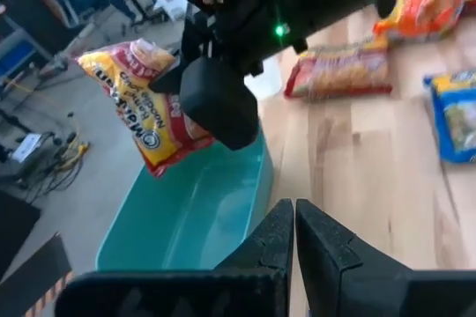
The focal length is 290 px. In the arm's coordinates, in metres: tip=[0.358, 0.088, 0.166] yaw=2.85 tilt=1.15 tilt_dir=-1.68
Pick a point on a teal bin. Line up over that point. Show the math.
Teal bin: at (190, 219)
Spot straight below the gripper: below the picture
Error right in the picture ≈ -0.184 m
Error up in the picture ≈ 0.135 m
Picture right, in the arm's axes = (cos(yaw), sin(yaw)) = (cos(2.85), sin(2.85)) = (-0.958, 0.287)
Picture up, in the arm's axes = (-sin(yaw), cos(yaw)) = (-0.287, -0.958)
Move = error right × picture right + error up × picture up = -0.184 × (-0.958, 0.287) + 0.135 × (-0.287, -0.958) = (0.138, -0.182) m
Goal = tip + move = (0.358, 0.088) + (0.138, -0.182) = (0.496, -0.094) m
Distance to move = √(0.138² + (-0.182)²) = 0.228 m
Lined up already (within 0.02 m)? 0.228 ≥ 0.02, so no
